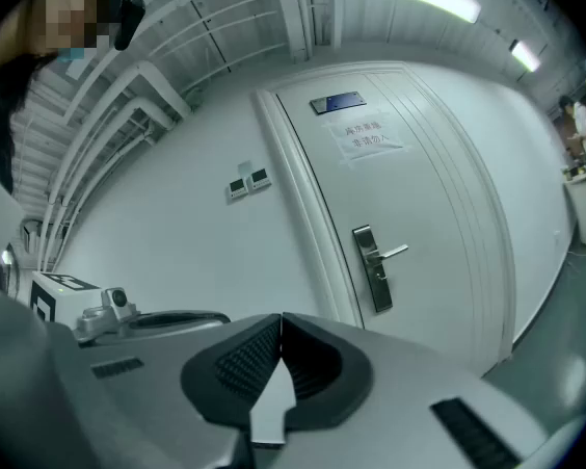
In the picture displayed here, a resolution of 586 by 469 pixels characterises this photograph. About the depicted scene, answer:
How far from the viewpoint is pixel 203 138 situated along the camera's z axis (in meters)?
0.746

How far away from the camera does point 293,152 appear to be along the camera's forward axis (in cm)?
64.3

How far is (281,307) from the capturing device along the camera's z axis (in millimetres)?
576

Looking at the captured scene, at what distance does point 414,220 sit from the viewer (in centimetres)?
55.8

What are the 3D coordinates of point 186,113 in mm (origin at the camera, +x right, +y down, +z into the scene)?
(-715, -836, 784)

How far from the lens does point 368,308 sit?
1.757ft

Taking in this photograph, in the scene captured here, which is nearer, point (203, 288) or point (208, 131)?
point (203, 288)

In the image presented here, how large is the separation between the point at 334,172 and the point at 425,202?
0.418 meters

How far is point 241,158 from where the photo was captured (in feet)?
2.255

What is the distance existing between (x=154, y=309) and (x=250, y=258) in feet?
2.272

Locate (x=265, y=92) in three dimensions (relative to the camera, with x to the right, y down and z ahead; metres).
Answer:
(-0.149, -0.841, 0.732)

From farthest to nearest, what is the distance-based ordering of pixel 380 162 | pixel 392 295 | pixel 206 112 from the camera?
pixel 206 112, pixel 380 162, pixel 392 295

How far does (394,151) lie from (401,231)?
1.202 ft

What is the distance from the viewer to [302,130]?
2.191 feet

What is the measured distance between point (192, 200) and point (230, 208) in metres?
0.236

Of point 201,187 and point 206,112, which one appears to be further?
point 206,112

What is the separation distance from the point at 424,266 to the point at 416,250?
3.08 inches

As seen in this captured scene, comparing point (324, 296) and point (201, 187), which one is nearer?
point (324, 296)

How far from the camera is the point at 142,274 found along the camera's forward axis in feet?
2.249

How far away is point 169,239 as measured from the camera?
684 mm

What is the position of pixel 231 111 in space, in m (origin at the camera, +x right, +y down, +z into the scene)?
(-0.354, -0.729, 0.749)

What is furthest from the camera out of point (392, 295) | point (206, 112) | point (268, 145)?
point (206, 112)

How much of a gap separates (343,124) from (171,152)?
3.330 ft
